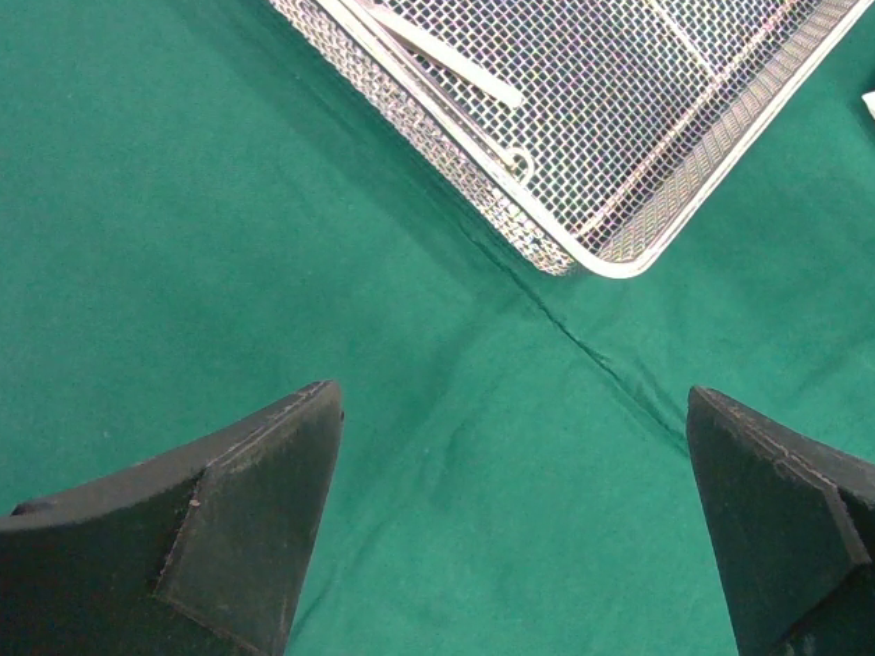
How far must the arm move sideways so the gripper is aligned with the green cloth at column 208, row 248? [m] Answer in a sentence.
The left/right gap between the gripper fingers and the green cloth at column 208, row 248 measures 0.141 m left.
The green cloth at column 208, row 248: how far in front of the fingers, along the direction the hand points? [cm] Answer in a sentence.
Ignoring sideways offset, the green cloth at column 208, row 248 is ahead of the fingertips along the gripper's axis by 12.0 cm.
